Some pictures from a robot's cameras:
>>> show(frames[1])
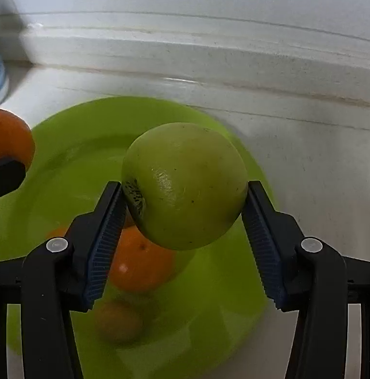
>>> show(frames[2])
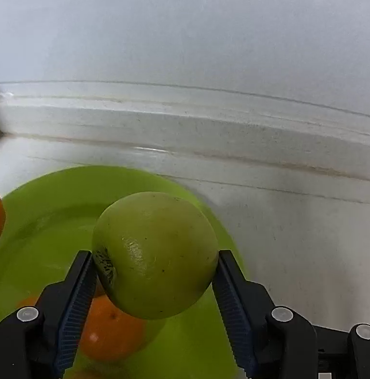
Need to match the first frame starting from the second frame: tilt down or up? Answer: down
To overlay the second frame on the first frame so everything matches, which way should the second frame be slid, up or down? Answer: up
